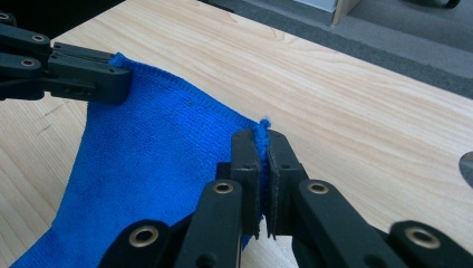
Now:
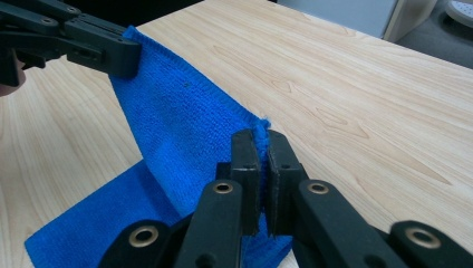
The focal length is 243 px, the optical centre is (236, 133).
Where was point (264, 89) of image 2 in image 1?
hidden
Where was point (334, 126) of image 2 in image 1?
hidden
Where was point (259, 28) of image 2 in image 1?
[179, 38]
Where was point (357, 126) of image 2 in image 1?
hidden
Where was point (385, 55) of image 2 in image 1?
[314, 62]
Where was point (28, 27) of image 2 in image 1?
moved
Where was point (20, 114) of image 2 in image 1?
out of view
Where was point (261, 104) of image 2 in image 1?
hidden
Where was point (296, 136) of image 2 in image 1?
hidden
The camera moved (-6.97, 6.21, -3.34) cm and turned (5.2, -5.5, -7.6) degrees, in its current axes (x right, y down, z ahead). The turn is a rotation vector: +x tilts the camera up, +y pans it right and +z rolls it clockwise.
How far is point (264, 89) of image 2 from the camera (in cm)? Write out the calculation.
Match in image 1: hidden, so can't triangulate
Depth by eye ≈ 29.8 cm
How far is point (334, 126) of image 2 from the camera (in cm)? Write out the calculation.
Match in image 1: hidden, so can't triangulate
Depth by eye ≈ 25.2 cm
